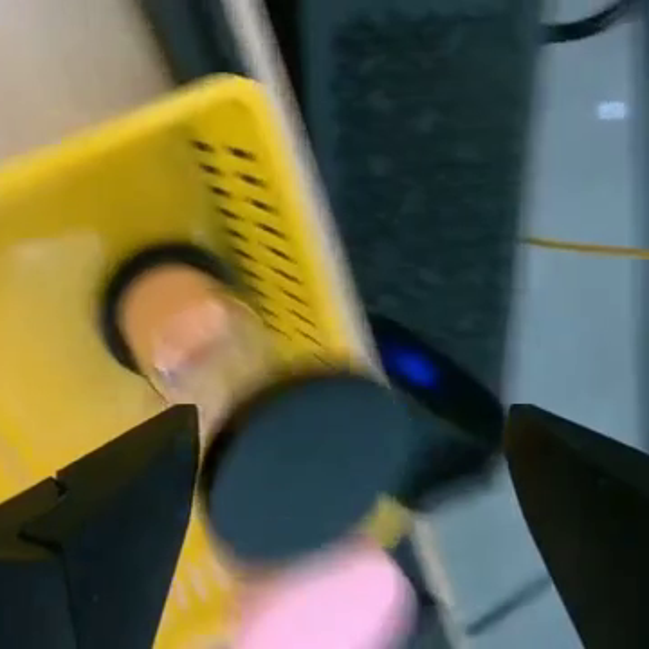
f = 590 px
[request] fingertips to the pink roll at pixel 332,603, forward component along the gripper's axis only, in inches?
[reply] 0.5 inches
[request] Is the robot's tool lined up with the pink roll at pixel 332,603, allowing 1.5 inches of error?
A: Yes
B: No
[reply] B
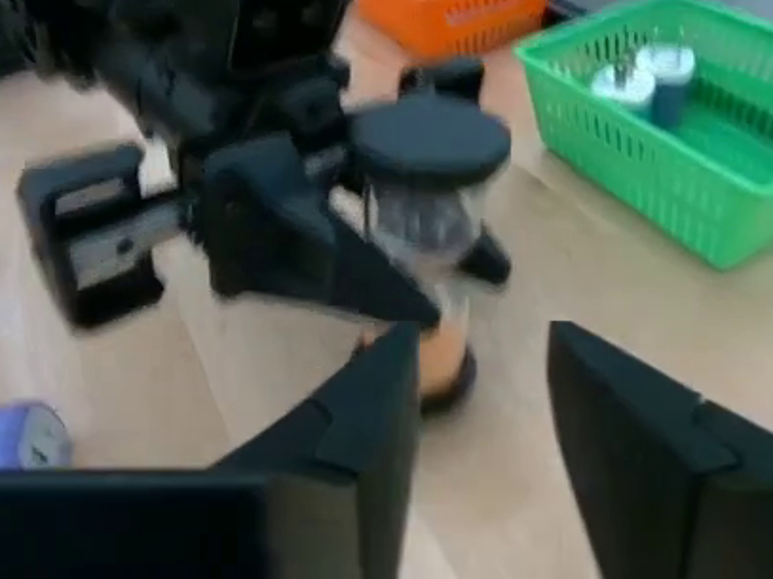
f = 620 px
[request] fingertips to the timer at pixel 430,219, forward component along the gripper's axis only?
A: 1.7 inches
B: 2.9 inches
[reply] B
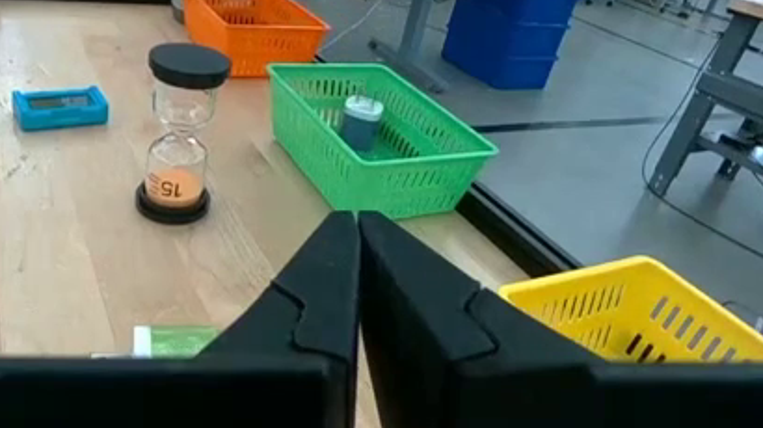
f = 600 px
[request] fingertips to the black cap at pixel 188,67, forward component along the gripper's axis only?
A: 16.2 inches
B: 9.0 inches
[reply] B
